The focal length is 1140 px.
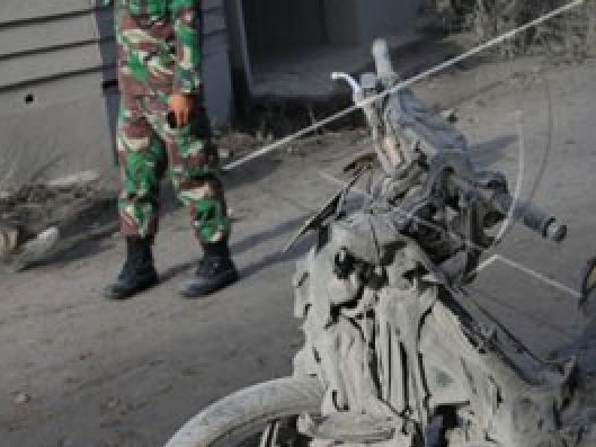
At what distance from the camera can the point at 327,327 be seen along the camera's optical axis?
285 centimetres

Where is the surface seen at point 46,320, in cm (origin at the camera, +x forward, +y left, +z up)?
(574, 121, -47)

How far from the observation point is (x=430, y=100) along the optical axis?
37.3 ft

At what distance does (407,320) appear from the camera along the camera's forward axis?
2.66 meters

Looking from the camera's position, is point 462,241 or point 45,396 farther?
point 45,396

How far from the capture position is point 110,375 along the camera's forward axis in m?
4.80

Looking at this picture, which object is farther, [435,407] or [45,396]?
[45,396]

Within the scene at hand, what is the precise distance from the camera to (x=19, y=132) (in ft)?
28.0

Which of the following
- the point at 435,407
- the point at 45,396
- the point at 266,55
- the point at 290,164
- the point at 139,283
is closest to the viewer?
the point at 435,407

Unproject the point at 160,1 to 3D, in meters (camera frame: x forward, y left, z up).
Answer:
(5.34, 0.64, 1.03)

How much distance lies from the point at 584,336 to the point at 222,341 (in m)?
1.54

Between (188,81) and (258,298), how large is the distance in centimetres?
110

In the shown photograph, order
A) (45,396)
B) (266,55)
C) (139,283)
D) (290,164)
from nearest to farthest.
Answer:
(45,396) → (139,283) → (290,164) → (266,55)

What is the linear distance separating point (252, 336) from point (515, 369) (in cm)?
243

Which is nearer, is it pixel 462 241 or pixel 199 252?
pixel 462 241

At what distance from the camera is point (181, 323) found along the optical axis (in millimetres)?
5313

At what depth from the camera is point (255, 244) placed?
263 inches

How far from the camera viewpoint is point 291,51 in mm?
14669

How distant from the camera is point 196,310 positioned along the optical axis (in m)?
5.49

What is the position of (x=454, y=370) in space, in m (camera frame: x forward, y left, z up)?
(2.65, -0.36, -0.34)

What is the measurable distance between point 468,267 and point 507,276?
2481 millimetres

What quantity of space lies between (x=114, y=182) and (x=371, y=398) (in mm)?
6278

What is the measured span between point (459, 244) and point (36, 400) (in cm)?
250
